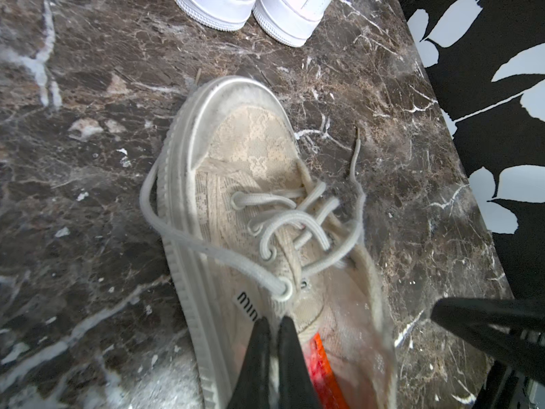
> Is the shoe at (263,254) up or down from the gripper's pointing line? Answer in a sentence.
It's up.
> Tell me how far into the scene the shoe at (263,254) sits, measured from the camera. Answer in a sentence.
That's 97 millimeters.
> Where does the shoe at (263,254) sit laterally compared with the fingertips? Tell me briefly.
Probably 2 millimeters left.
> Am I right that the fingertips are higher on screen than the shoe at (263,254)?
No.
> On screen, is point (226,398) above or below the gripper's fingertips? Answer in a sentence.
In the picture, point (226,398) is below the gripper's fingertips.
